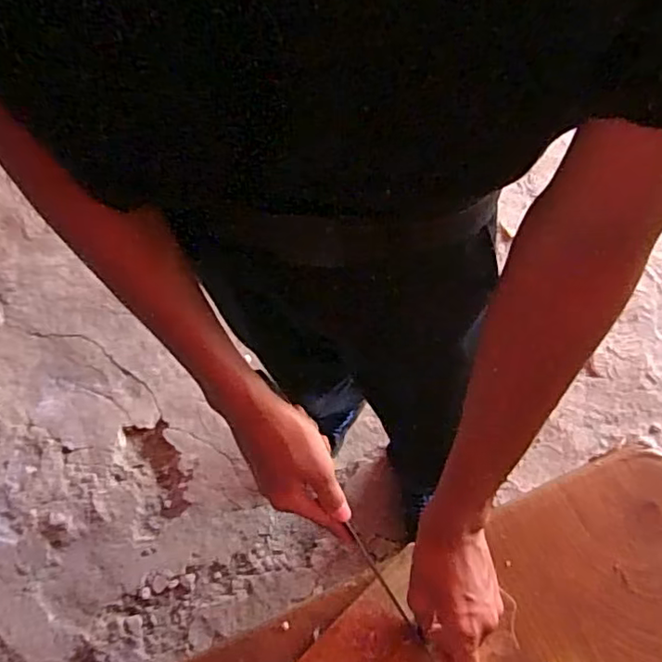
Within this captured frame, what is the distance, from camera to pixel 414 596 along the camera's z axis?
0.472 meters

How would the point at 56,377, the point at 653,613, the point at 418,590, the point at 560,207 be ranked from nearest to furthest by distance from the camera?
the point at 560,207 → the point at 418,590 → the point at 653,613 → the point at 56,377

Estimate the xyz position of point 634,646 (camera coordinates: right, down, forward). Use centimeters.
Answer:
(28.2, 29.5, 51.8)

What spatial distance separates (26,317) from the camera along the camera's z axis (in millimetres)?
1476

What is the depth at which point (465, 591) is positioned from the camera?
0.452 metres

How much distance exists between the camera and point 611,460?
0.570 meters

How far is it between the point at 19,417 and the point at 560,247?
139.2 cm

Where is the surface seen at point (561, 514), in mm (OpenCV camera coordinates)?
(223, 179, 555)

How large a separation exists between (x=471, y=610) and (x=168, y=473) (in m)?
1.024

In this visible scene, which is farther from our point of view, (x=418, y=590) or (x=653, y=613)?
(x=653, y=613)

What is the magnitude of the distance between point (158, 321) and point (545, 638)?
0.443 m

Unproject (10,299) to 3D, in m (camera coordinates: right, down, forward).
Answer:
(-0.747, -0.059, 1.487)

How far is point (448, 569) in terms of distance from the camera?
0.449m

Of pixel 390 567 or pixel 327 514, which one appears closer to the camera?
pixel 327 514

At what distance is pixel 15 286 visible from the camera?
4.904 ft

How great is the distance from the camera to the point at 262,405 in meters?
0.437

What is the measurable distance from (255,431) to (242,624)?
3.147ft

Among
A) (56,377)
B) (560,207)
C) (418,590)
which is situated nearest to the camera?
(560,207)

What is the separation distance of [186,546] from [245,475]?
20.3 centimetres

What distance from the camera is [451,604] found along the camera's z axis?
1.473 ft

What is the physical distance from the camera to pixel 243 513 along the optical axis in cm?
130.3

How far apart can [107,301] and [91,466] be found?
1.223 feet

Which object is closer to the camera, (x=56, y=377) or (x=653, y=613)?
(x=653, y=613)
